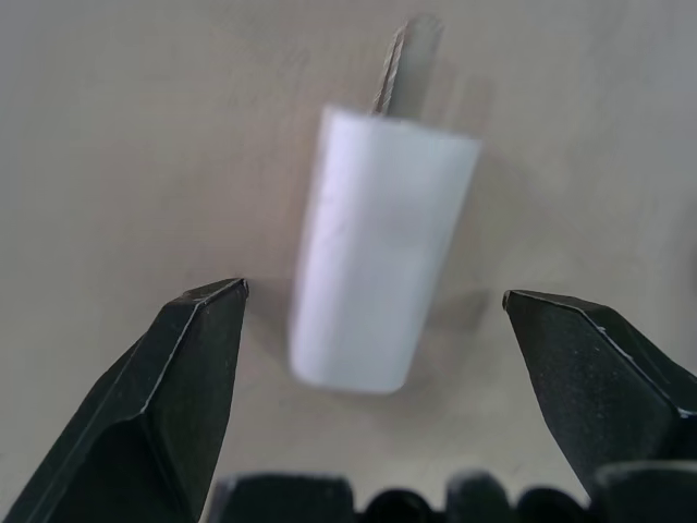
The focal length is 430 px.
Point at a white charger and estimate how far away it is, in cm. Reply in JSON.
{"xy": [381, 251], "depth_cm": 8.7}
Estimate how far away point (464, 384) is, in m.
0.118
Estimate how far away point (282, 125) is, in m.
0.093
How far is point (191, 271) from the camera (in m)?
0.102
